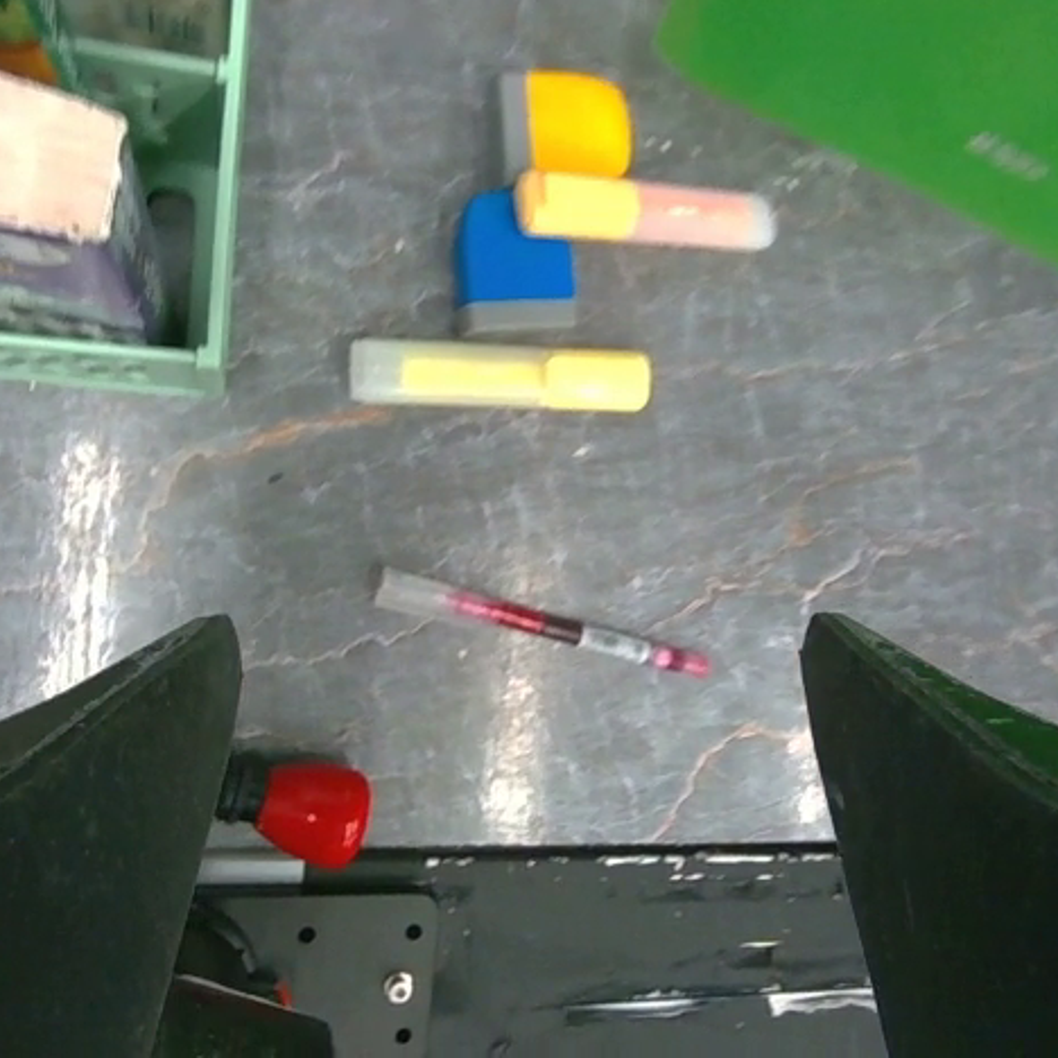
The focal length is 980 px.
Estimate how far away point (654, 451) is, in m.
0.406
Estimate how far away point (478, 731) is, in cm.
38.7
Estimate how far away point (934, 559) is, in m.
0.450
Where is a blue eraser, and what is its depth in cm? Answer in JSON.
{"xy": [514, 267], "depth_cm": 36.3}
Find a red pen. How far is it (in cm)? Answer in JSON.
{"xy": [414, 595], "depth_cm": 36.8}
